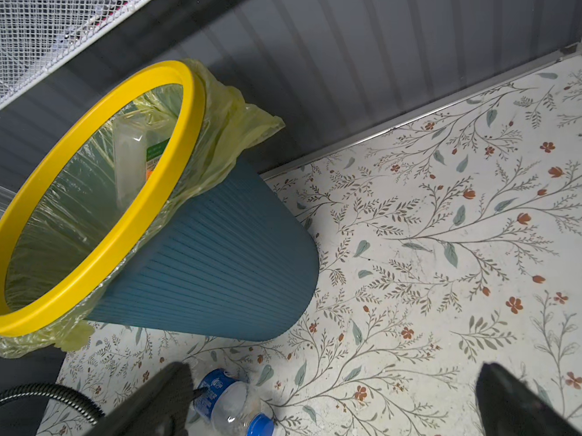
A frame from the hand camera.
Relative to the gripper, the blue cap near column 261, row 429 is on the left.
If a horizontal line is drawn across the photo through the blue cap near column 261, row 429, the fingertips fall above it.
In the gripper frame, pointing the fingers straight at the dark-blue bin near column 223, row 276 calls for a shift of 111 millimetres left and 104 millimetres down.
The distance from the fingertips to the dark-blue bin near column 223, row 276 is 237 millimetres.
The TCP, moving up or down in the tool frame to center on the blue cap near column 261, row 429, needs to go 292 millimetres down.
